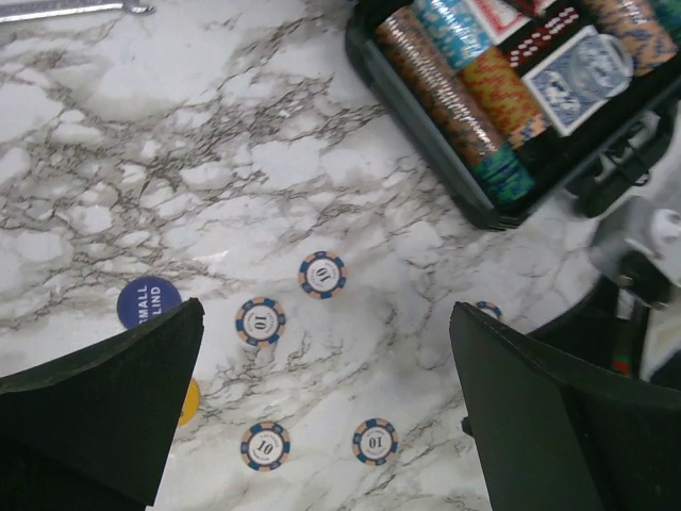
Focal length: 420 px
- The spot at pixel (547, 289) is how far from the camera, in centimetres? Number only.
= 41.9
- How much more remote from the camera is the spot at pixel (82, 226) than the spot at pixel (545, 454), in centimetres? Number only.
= 25.8
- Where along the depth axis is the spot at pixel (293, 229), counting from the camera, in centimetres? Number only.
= 37.4
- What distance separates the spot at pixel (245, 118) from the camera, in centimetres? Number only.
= 37.3
